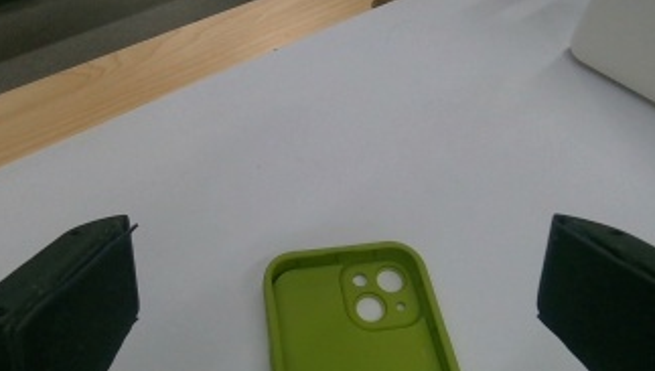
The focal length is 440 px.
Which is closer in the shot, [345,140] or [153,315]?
[153,315]

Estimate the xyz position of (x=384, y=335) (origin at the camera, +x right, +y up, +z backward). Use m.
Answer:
(0.025, -0.066, -0.194)

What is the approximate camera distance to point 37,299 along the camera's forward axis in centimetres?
5.9

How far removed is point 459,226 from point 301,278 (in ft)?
0.30

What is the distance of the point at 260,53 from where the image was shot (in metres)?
0.35

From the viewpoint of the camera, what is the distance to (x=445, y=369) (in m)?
0.18

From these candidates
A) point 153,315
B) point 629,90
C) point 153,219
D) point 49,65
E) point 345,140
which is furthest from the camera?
point 49,65

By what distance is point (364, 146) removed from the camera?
270 mm

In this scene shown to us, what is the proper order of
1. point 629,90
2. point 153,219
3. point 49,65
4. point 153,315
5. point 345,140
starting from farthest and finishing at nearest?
point 49,65, point 629,90, point 345,140, point 153,219, point 153,315

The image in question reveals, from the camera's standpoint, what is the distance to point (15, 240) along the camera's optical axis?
0.695 feet

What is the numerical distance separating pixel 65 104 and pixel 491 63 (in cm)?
30.7

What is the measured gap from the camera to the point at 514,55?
0.34 meters

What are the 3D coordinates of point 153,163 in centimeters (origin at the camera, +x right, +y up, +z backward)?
(-10.2, 1.3, -25.1)

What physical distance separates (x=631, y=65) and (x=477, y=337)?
0.727ft

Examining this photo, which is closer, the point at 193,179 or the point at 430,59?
the point at 193,179

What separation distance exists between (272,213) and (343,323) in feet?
0.23

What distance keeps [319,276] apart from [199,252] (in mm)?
62

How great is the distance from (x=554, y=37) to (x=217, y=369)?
339 mm

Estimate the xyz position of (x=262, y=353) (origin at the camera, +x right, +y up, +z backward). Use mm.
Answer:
(-28, -74, -188)

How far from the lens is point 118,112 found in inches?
11.91

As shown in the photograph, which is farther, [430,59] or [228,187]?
[430,59]

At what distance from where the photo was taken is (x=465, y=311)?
0.682 feet

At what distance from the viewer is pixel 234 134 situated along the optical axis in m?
0.27
